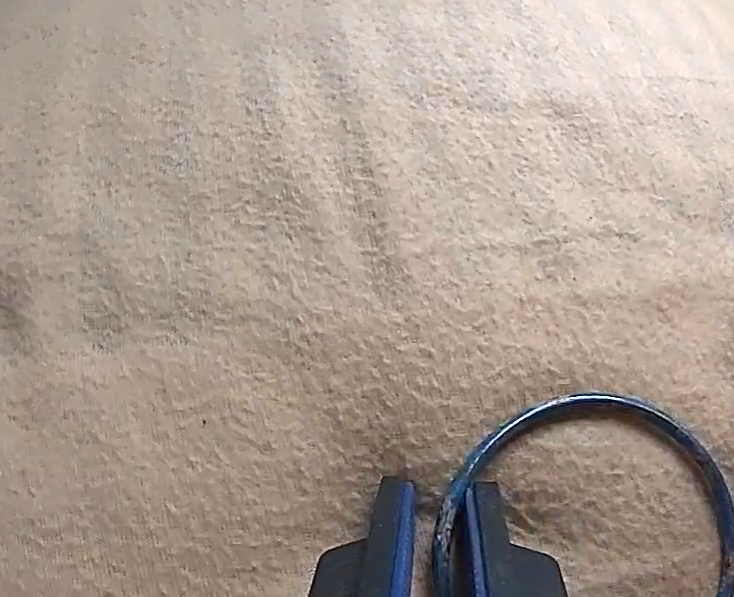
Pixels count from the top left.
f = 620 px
Give me the range from the camera to the spot at <251, 217>. -> 0.141 m.
Give me the range from the camera to the spot at <646, 436>. -> 0.126 m.
Give me the range from the camera to the spot at <580, 197>. -> 0.153 m.
